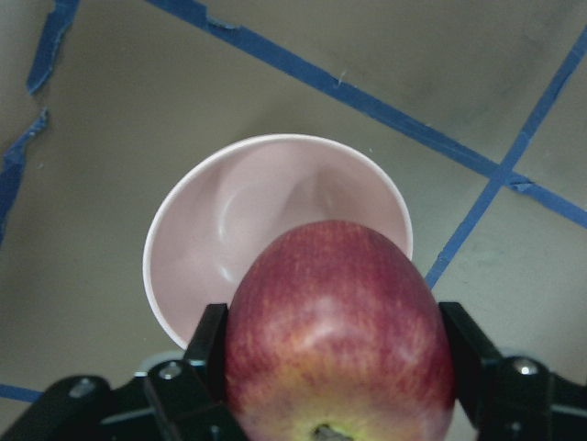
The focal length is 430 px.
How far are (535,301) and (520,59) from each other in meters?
0.168

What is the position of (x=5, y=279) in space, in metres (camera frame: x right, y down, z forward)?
(-0.154, 0.032, 0.223)

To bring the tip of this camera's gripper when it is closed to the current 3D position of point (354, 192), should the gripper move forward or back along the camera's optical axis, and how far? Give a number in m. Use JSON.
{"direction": "forward", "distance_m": 0.065}

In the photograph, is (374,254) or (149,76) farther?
(149,76)

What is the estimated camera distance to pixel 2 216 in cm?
21.0

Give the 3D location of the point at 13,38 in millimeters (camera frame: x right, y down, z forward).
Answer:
(-123, -77, 182)

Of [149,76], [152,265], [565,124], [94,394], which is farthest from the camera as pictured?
[565,124]

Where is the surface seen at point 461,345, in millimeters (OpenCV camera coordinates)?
(47, 37, 126)

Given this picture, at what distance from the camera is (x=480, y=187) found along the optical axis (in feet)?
0.842

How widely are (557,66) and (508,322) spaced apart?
0.172 metres

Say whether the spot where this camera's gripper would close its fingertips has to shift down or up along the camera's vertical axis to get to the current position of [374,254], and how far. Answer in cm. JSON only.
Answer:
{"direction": "up", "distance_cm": 2.7}

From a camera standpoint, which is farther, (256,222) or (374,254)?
(256,222)

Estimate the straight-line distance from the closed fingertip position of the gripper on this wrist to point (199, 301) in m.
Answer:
0.085

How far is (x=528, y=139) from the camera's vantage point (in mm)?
250

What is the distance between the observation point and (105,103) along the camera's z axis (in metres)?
0.199

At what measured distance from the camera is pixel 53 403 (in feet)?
0.305

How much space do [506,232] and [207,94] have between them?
20.1 cm

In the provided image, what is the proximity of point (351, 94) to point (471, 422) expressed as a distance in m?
0.158

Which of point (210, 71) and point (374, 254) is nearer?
point (374, 254)

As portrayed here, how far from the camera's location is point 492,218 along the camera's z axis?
0.876 feet

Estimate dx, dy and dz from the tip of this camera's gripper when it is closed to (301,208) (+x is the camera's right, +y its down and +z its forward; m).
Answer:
(-0.011, -0.045, 0.079)

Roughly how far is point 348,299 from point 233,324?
0.119 ft

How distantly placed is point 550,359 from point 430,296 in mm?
259

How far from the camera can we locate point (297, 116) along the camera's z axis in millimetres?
218

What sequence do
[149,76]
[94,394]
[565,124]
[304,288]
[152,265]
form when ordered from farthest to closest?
[565,124] → [149,76] → [152,265] → [304,288] → [94,394]

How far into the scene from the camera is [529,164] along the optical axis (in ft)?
0.842

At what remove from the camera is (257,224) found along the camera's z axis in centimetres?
23.7
